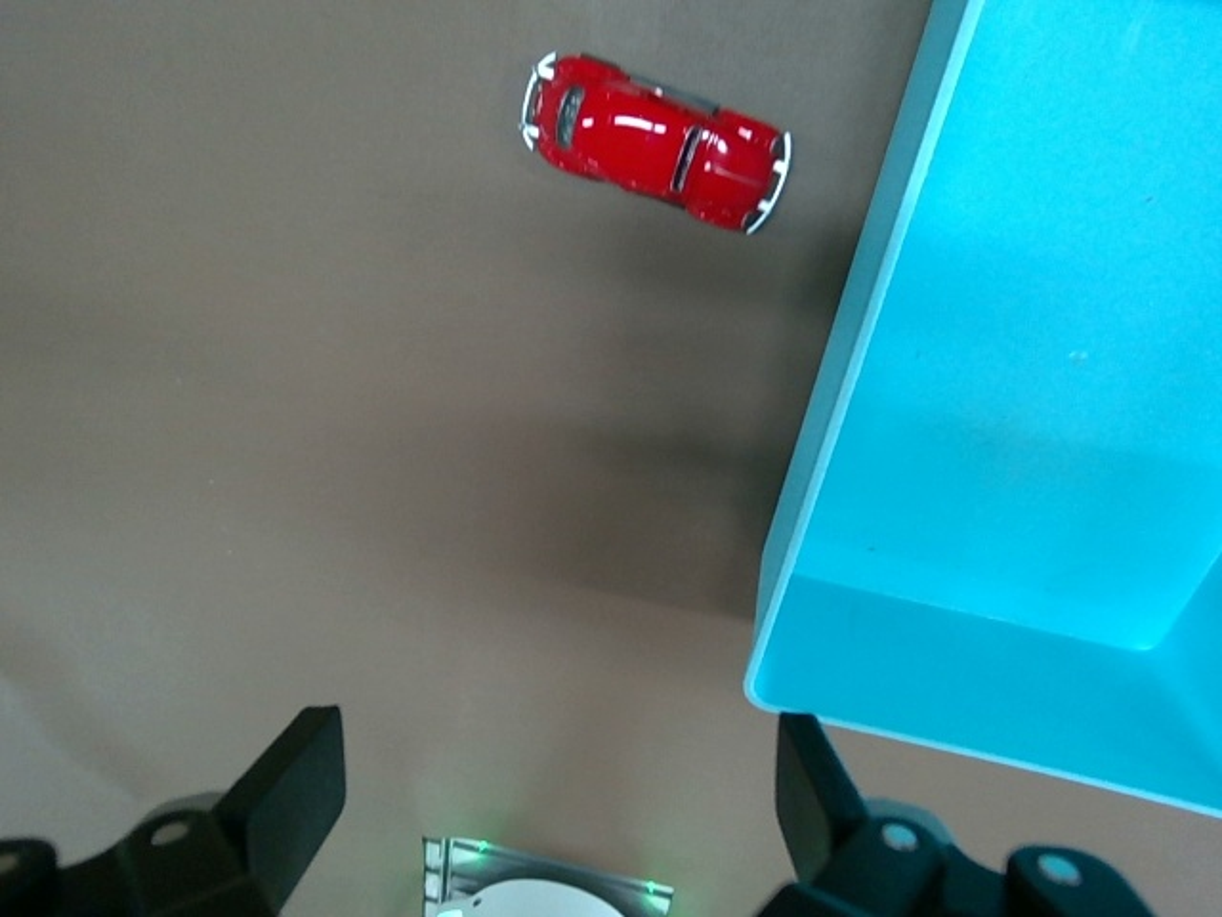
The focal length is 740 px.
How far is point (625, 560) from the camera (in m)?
0.426
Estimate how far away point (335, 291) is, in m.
0.380
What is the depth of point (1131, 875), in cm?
47.8
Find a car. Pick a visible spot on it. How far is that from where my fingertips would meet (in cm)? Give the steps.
Where the fingertips would meet: pixel (567, 730), depth ~ 16.4 cm
Car: pixel (600, 123), depth ~ 30.0 cm
Forward = object depth - fingertip depth = 30.0 - 16.4 = 13.6 cm
Right of the fingertips ~ 0.5 cm
Down from the fingertips ~ -19.8 cm
Distance = sqrt(forward**2 + right**2 + down**2) = sqrt(13.6**2 + 0.5**2 + (-19.8)**2) = 24.0 cm
